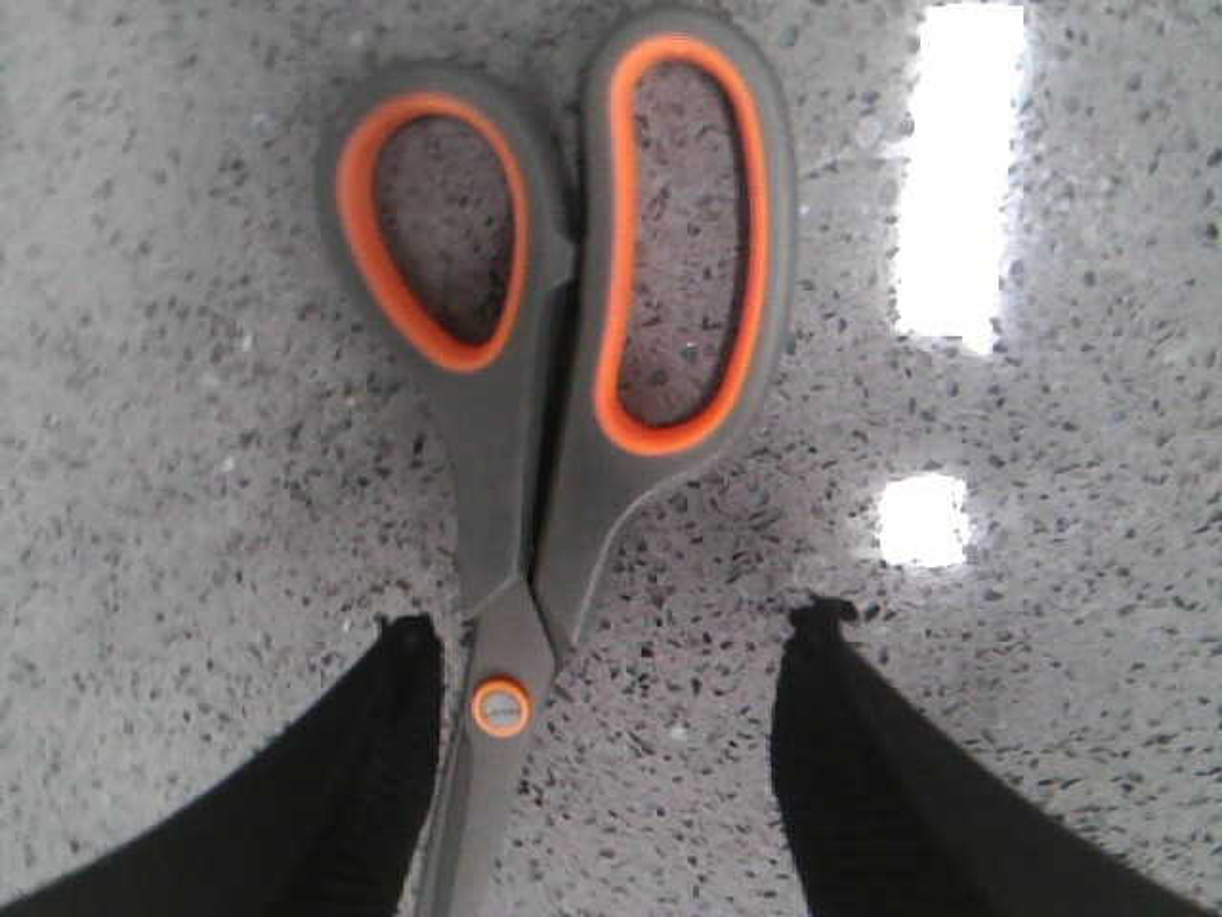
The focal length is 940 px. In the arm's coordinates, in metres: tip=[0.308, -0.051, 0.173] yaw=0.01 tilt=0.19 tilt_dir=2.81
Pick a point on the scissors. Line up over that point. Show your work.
Scissors: at (552, 383)
Where the gripper would land: (661, 514)
Error right in the picture ≈ -0.019 m
Error up in the picture ≈ 0.025 m
Picture right, in the arm's axes = (cos(yaw), sin(yaw)) = (cos(0.01), sin(0.01)) = (1.000, 0.010)
Picture up, in the arm's axes = (-sin(yaw), cos(yaw)) = (-0.010, 1.000)
Move = error right × picture right + error up × picture up = -0.019 × (1.000, 0.010) + 0.025 × (-0.010, 1.000) = (-0.019, 0.025) m
Goal = tip + move = (0.308, -0.051) + (-0.019, 0.025) = (0.289, -0.026) m
Length of the move = √((-0.019)² + 0.025²) = 0.031 m
Already lined up (within 0.02 m)? 0.031 ≥ 0.02, so no
